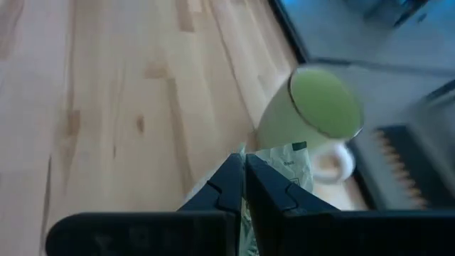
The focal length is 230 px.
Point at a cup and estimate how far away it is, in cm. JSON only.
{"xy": [313, 113], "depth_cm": 27.0}
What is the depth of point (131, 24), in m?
0.333
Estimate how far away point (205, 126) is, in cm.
29.1
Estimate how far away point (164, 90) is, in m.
0.296
